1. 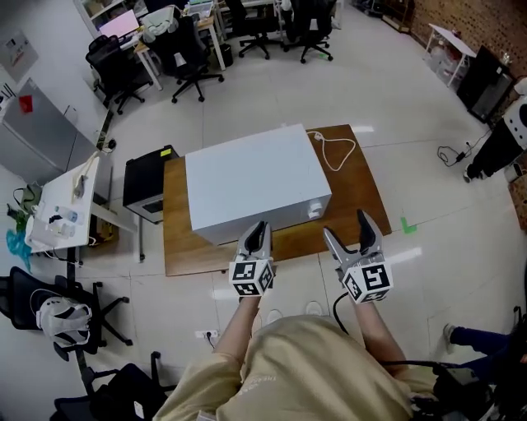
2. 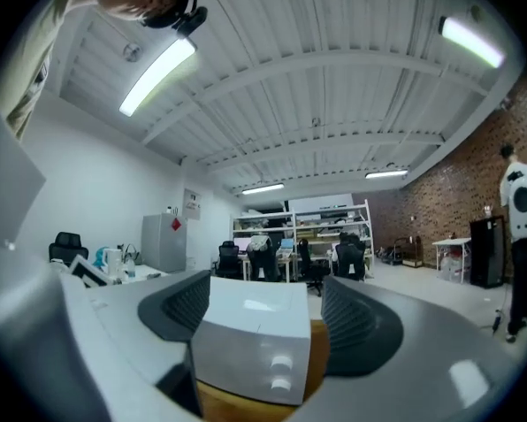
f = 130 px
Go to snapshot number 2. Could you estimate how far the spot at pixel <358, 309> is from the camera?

2.0 inches

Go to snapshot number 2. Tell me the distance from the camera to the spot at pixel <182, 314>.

2.3 inches

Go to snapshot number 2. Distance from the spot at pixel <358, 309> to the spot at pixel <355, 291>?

0.4 inches

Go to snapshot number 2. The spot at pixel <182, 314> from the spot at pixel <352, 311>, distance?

3.7 inches

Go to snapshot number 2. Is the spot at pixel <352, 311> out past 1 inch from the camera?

yes

